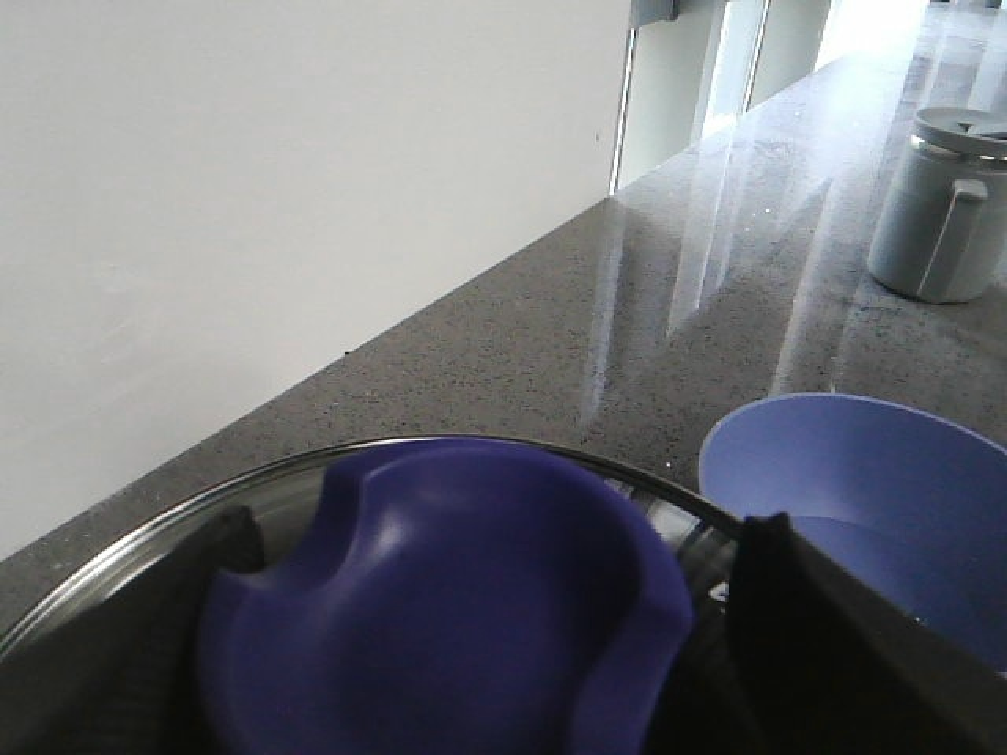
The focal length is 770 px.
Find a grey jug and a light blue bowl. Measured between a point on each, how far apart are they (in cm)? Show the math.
Grey jug: at (941, 227), depth ≈ 54.9 cm
Light blue bowl: at (889, 486), depth ≈ 36.3 cm
Difference across the image ≈ 19.6 cm
Depth difference = 54.9 - 36.3 = 18.6 cm
Total distance = √(difference across the image² + depth difference²) = √(19.6² + 18.6²) = 27.0 cm
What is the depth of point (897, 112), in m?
1.020
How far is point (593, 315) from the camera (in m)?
0.551
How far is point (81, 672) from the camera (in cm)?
6.8
